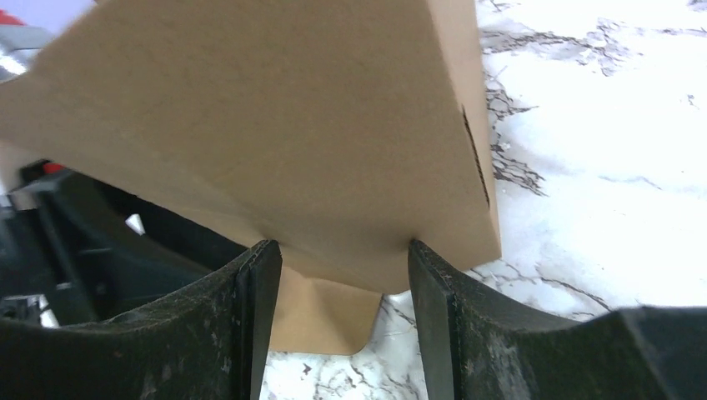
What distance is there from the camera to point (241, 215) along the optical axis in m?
0.129

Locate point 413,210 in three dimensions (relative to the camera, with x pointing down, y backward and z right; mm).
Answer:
(3, -132, 21)

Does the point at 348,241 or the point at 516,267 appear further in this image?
the point at 516,267

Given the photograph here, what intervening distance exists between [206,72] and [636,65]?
9.11 inches

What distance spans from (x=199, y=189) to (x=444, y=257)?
116 millimetres

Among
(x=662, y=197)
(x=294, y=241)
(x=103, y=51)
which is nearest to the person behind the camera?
(x=103, y=51)

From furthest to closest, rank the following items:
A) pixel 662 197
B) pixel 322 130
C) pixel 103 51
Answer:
pixel 662 197 > pixel 322 130 > pixel 103 51

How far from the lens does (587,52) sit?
0.216 m

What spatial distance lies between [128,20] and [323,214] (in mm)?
80

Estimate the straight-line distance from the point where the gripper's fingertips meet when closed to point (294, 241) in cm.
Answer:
2.0

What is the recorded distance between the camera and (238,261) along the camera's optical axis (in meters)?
0.117

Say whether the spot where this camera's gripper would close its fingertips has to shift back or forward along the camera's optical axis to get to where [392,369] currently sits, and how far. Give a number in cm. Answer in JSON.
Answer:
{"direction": "forward", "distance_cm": 4.5}

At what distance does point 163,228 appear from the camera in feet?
0.762

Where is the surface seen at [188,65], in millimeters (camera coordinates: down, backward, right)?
(-28, -73, -34)

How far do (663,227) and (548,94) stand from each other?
96mm

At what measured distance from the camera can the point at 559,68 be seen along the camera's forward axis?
0.221 metres

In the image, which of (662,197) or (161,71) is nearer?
(161,71)

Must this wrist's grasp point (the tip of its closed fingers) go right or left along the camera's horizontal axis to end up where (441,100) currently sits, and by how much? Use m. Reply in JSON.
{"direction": "right", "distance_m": 0.026}

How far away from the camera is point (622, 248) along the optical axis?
6.66 inches

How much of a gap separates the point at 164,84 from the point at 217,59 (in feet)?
0.046

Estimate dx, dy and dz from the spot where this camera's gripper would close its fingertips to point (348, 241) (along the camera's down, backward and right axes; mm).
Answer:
(-3, -1, 2)

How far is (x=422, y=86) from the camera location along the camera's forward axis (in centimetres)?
8.3

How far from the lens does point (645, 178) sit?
176 millimetres

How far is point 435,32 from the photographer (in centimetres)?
7.2

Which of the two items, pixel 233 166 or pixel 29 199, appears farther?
pixel 29 199

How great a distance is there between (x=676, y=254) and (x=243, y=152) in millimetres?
187

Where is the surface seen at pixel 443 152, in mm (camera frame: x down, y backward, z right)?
(-14, -104, 25)
